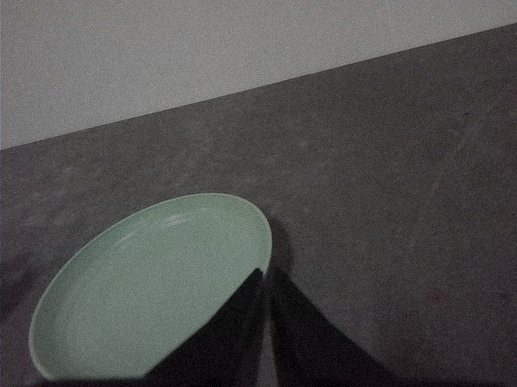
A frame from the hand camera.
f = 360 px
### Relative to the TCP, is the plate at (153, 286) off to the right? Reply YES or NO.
NO.

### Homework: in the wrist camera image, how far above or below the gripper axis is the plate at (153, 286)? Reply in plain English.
Move 11.7 centimetres down.

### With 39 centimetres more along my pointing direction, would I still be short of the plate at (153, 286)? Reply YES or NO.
NO.

